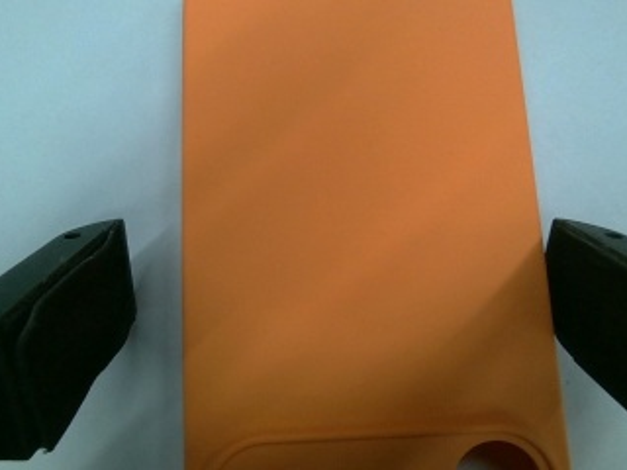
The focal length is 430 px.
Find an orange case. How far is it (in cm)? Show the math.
Location: (369, 347)
Edge pixels: (185, 235), (539, 235)
Size in the image = 539 - 185 = 354 px
Physical size ~ 6.8 cm
Distance = focal length * physical size / size in the image = 430 * 6.8 / 354 = 8.3 cm
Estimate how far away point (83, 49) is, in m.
0.106
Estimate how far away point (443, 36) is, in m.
0.087
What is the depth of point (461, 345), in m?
0.079
